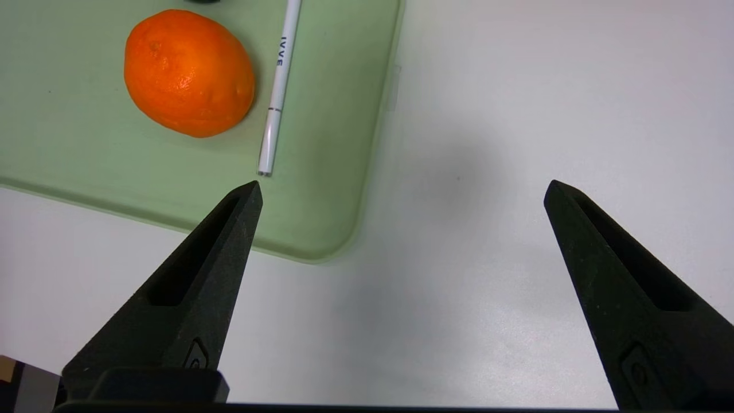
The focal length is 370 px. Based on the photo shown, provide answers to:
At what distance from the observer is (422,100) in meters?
0.247

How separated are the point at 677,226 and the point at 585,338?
0.084 metres

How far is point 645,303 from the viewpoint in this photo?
70 mm

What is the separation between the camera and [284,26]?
258 millimetres

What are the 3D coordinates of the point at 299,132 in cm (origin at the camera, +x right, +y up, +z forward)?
(-5.0, 5.4, 26.2)

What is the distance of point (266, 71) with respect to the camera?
0.883ft

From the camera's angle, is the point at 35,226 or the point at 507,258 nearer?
the point at 507,258

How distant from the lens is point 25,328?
31.2cm

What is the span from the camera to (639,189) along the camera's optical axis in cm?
21.8

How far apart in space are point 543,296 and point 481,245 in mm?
47

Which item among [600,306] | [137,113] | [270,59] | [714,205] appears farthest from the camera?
[137,113]

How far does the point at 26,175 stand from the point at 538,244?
1.343 feet

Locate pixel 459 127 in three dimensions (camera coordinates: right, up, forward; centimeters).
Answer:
(5.8, 5.3, 24.1)

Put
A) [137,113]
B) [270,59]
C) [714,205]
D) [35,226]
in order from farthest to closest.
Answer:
[35,226] → [137,113] → [270,59] → [714,205]

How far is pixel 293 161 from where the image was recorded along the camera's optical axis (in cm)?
26.3

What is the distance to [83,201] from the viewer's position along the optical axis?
30.1cm

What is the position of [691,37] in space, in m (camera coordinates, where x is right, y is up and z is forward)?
(0.188, 0.100, 0.216)

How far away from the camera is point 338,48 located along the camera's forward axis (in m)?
0.259

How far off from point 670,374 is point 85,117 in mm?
386

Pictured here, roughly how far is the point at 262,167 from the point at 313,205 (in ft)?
0.145

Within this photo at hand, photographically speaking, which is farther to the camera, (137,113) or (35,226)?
(35,226)

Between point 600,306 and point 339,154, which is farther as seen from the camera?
point 339,154

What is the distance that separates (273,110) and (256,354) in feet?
0.569
